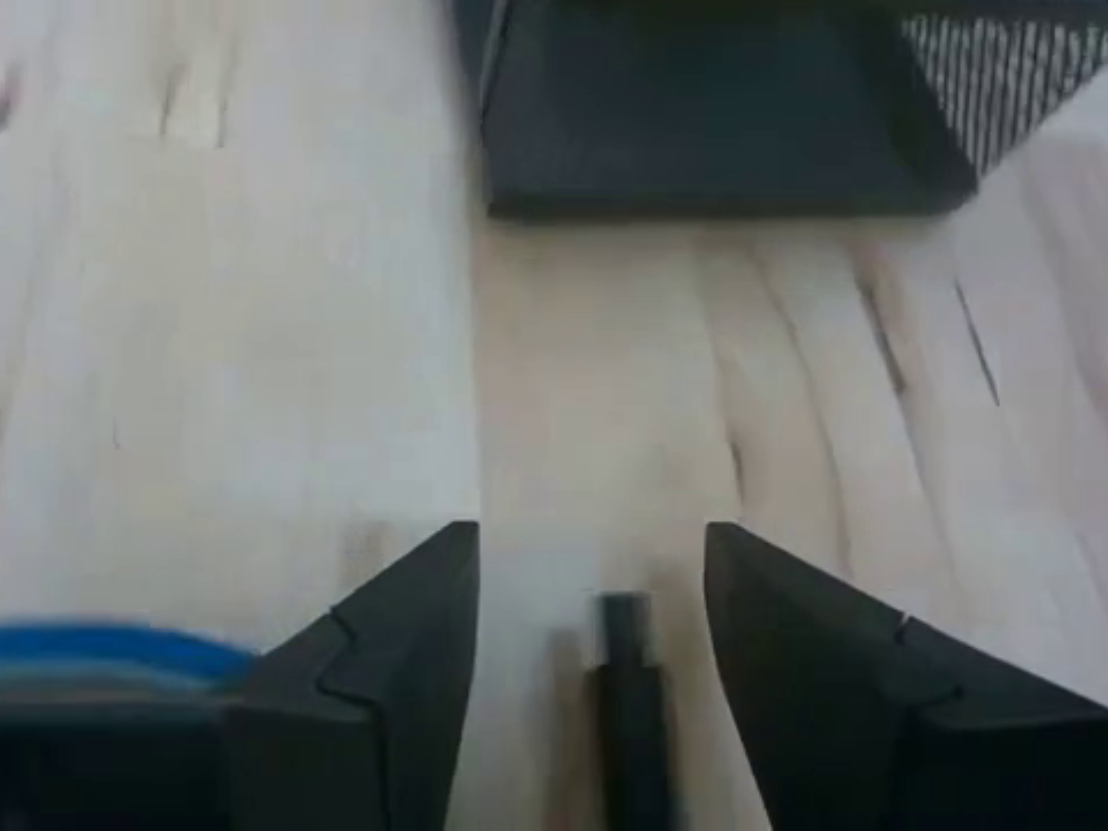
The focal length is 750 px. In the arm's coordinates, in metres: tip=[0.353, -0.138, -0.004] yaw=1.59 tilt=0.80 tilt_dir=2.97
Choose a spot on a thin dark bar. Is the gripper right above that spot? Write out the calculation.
Thin dark bar: at (624, 679)
Spot straight below the gripper: (580, 558)
Error right in the picture ≈ 0.006 m
Error up in the picture ≈ -0.018 m
Picture right, in the arm's axes = (cos(yaw), sin(yaw)) = (cos(1.59), sin(1.59)) = (-0.019, 1.000)
Picture up, in the arm's axes = (-sin(yaw), cos(yaw)) = (-1.000, -0.019)
Move = error right × picture right + error up × picture up = 0.006 × (-0.019, 1.000) + (-0.018) × (-1.000, -0.019) = (0.018, 0.006) m
Target = tip + move = (0.353, -0.138) + (0.018, 0.006) = (0.371, -0.132) m
Distance to move = √(0.018² + 0.006²) = 0.019 m
Lined up (within 0.02 m)? 0.019 < 0.02, so yes
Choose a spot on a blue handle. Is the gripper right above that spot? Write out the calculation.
Blue handle: at (12, 659)
Spot straight below the gripper: (580, 558)
Error right in the picture ≈ -0.074 m
Error up in the picture ≈ -0.018 m
Picture right, in the arm's axes = (cos(yaw), sin(yaw)) = (cos(1.59), sin(1.59)) = (-0.019, 1.000)
Picture up, in the arm's axes = (-sin(yaw), cos(yaw)) = (-1.000, -0.019)
Move = error right × picture right + error up × picture up = -0.074 × (-0.019, 1.000) + (-0.018) × (-1.000, -0.019) = (0.019, -0.074) m
Target = tip + move = (0.353, -0.138) + (0.019, -0.074) = (0.372, -0.212) m
Distance to move = √(0.019² + (-0.074)²) = 0.076 m
Lined up (within 0.02 m)? 0.076 ≥ 0.02, so no
